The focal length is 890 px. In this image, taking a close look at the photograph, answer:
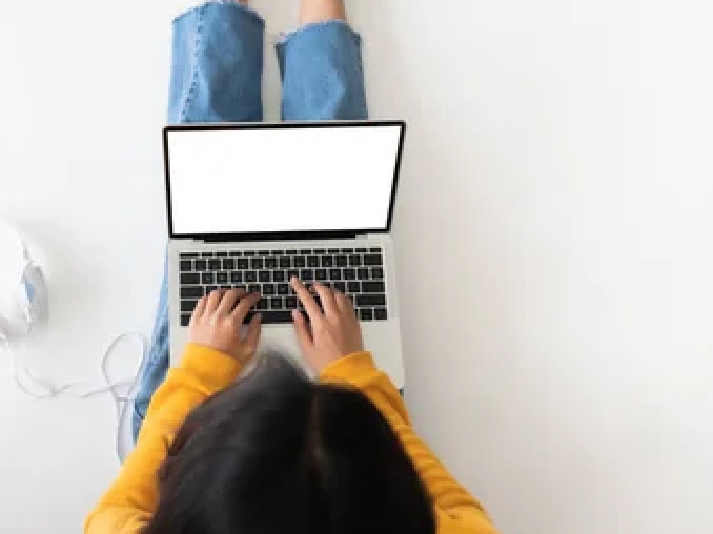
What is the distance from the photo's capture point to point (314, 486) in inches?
21.3

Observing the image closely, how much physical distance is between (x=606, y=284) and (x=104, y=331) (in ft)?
1.91

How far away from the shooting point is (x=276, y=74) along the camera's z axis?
108 cm

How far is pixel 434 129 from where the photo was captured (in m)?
1.10

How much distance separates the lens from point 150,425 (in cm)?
82

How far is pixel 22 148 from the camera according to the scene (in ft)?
3.33

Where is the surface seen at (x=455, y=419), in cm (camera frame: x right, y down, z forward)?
(11, 17, 102)

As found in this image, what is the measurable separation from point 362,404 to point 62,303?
515mm

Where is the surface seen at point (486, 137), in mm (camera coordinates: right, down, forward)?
(156, -157, 1104)

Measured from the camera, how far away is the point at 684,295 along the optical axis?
42.9 inches

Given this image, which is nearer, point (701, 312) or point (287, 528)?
point (287, 528)

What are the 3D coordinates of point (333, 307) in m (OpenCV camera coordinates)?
(-0.02, 0.04, 0.92)

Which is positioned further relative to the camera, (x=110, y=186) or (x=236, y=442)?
(x=110, y=186)

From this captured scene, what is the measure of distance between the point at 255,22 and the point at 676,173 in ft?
1.77

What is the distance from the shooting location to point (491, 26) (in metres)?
1.14

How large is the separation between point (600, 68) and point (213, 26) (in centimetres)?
48

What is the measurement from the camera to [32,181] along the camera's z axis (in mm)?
1009

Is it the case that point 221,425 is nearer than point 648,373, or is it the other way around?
point 221,425

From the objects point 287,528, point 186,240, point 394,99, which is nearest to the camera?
point 287,528

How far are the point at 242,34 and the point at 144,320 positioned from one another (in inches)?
13.8

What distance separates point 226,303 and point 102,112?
313 mm

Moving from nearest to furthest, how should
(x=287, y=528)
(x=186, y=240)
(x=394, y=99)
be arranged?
(x=287, y=528)
(x=186, y=240)
(x=394, y=99)

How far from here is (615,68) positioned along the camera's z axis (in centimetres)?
115
